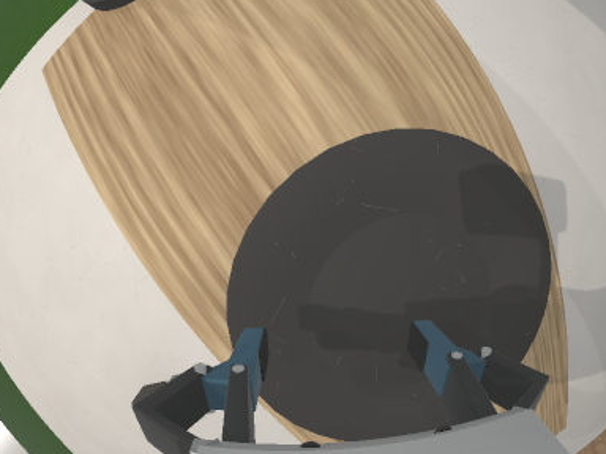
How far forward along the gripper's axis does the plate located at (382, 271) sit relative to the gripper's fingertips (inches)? 1.6 in ahead.
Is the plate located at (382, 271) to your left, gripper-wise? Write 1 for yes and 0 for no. 0
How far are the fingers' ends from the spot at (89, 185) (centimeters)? That's about 19.9 cm.
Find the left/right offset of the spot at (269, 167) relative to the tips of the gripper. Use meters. 0.038 m to the left, approximately.
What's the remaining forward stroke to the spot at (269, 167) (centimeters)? The spot at (269, 167) is 4.6 cm ahead.
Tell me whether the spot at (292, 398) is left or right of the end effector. left
